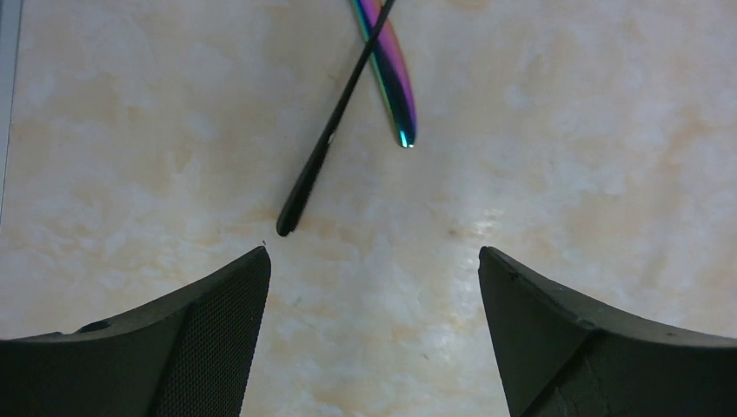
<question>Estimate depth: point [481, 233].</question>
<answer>About 227 millimetres from the camera.</answer>
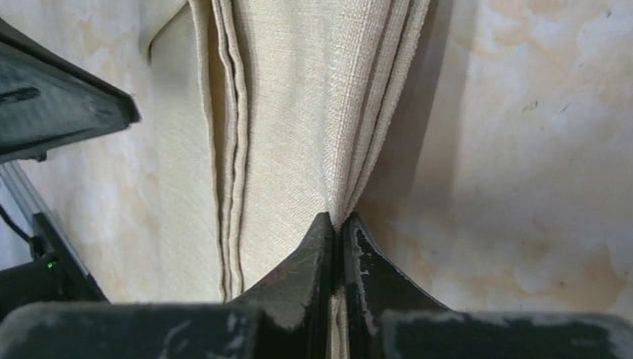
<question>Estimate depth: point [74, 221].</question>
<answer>About 460 millimetres from the camera.</answer>
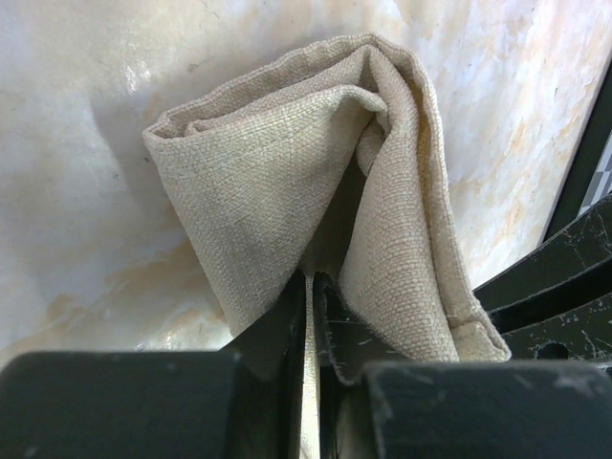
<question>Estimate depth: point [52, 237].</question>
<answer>About 91 millimetres from the camera.</answer>
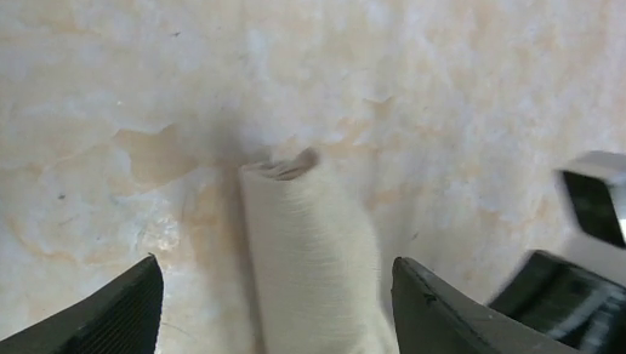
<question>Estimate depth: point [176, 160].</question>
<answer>About 247 millimetres from the camera.</answer>
